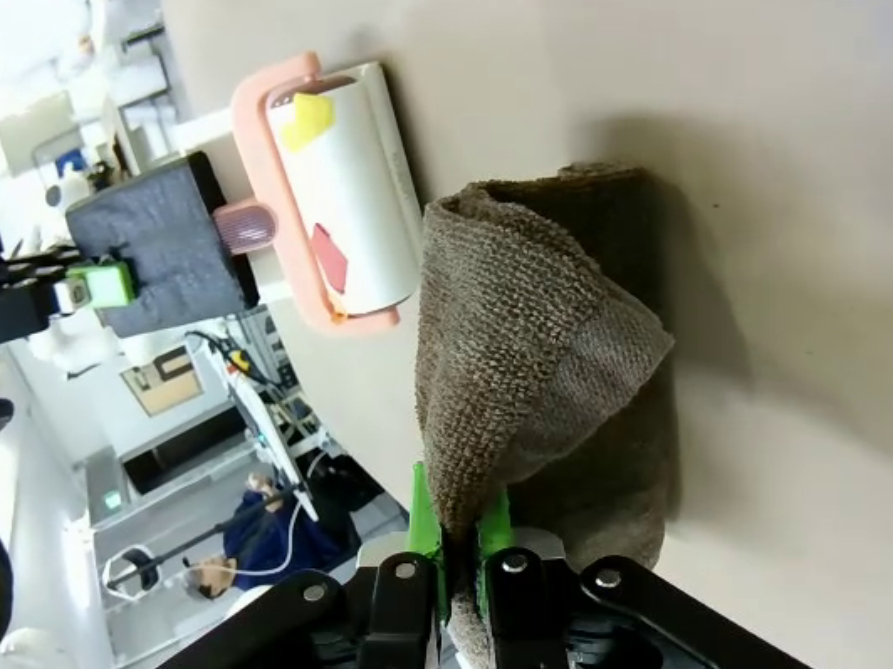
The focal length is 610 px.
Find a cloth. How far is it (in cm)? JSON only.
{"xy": [539, 344], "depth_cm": 11.2}
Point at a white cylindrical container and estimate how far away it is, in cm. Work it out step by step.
Position in the image: (338, 168)
Edge pixels: (312, 89), (383, 307)
Size in pixels = sqrt((383 - 312)**2 + (307 - 89)**2) = 229 px
Real size ~ 10.5 cm
Depth = focal length * real size / size in pixels = 610 * 10.5 / 229 = 28.0 cm
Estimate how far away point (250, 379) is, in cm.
216.8
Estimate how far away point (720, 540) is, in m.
0.215
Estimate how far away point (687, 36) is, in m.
0.140
